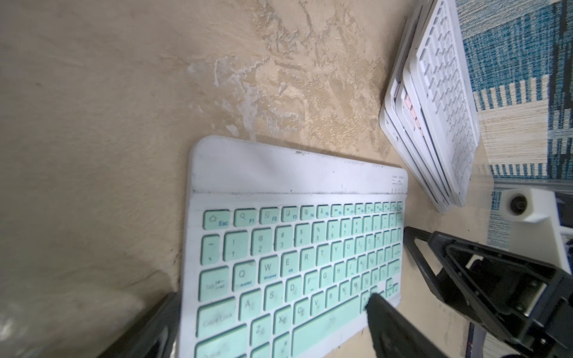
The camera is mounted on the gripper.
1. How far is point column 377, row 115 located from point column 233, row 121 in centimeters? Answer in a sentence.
Measured in 3D, the distance from point column 377, row 115 to point column 233, row 121 is 14.3 centimeters.
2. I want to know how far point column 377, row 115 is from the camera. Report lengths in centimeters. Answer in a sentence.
From the lens, point column 377, row 115 is about 18.6 centimeters away.
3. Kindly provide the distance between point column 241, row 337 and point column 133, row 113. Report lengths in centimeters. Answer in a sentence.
Point column 241, row 337 and point column 133, row 113 are 11.2 centimeters apart.
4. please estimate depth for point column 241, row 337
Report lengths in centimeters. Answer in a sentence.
From the viewpoint of this photo, point column 241, row 337 is 10.4 centimeters away.
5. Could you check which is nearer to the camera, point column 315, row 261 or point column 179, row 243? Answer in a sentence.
In the comparison between point column 315, row 261 and point column 179, row 243, the closer to the camera is point column 179, row 243.
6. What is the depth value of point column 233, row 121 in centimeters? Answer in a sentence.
Judging by eye, point column 233, row 121 is 10.6 centimeters from the camera.
